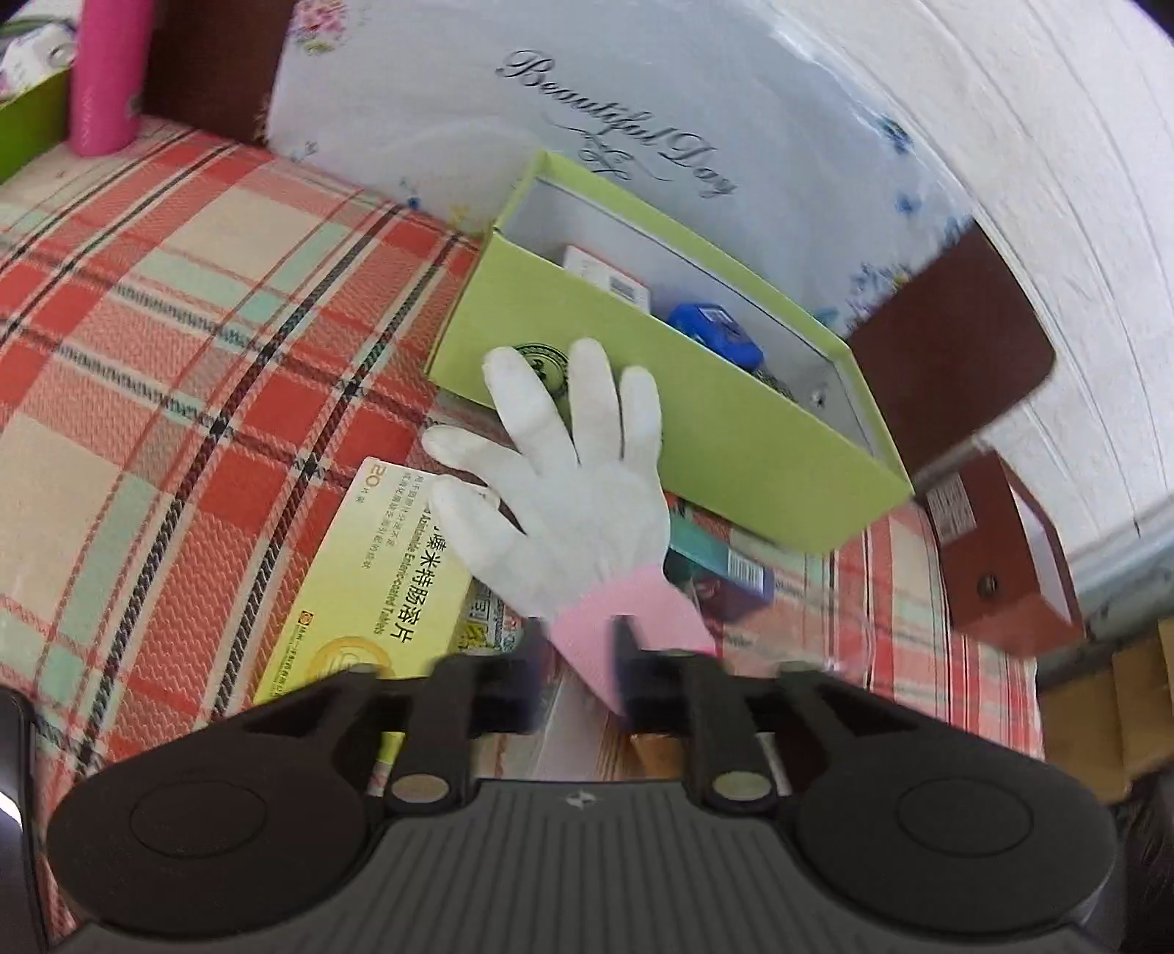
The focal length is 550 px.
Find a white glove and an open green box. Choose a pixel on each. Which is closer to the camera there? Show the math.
White glove: pixel (565, 477), depth ~ 24.1 cm
Open green box: pixel (746, 447), depth ~ 27.3 cm
Compare the depths: 24.1 < 27.3
Closer to the camera: white glove
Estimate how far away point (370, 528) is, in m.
0.209
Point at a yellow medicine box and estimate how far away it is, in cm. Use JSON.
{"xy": [367, 587], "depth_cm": 19.6}
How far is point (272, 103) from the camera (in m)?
0.273
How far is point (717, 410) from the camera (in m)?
0.255
